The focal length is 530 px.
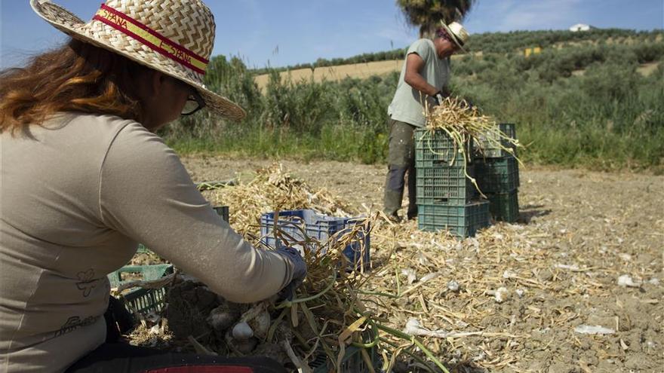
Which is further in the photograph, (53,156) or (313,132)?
(313,132)

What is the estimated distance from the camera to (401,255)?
4.33 meters

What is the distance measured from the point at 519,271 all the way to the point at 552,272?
0.25 metres

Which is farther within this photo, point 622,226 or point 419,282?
point 622,226

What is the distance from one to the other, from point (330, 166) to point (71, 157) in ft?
26.1

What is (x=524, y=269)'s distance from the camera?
4.16 m

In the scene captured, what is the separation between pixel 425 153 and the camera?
16.7ft

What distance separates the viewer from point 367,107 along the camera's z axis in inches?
492

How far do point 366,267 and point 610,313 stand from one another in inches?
64.5

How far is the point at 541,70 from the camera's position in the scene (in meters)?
24.1

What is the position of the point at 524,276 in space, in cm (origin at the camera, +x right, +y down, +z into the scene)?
(144, 68, 398)

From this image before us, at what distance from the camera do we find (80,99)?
53.9 inches

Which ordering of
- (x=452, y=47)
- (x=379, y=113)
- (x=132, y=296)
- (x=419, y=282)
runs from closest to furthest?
1. (x=132, y=296)
2. (x=419, y=282)
3. (x=452, y=47)
4. (x=379, y=113)

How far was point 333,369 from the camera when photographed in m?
1.77

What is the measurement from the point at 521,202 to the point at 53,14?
6389 millimetres

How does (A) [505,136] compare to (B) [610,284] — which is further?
(A) [505,136]

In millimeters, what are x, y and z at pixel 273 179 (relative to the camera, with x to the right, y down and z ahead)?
(-553, -64, 5004)

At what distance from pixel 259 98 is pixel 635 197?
817cm

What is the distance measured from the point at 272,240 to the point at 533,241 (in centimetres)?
267

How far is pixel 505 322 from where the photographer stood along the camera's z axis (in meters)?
3.27

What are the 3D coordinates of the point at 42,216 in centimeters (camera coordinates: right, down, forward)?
(-72, 8, 132)

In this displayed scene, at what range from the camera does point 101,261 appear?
4.80 ft

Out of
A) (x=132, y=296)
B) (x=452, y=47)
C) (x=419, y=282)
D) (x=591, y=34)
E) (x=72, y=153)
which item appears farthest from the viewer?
(x=591, y=34)
